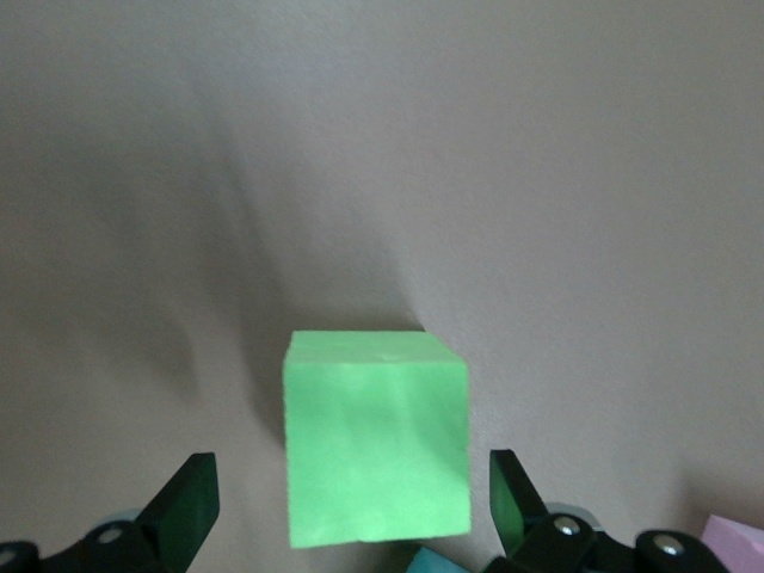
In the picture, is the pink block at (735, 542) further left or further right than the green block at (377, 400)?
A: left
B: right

B

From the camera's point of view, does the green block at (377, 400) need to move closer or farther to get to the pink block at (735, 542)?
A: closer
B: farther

B

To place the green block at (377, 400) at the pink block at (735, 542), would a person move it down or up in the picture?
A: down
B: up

A

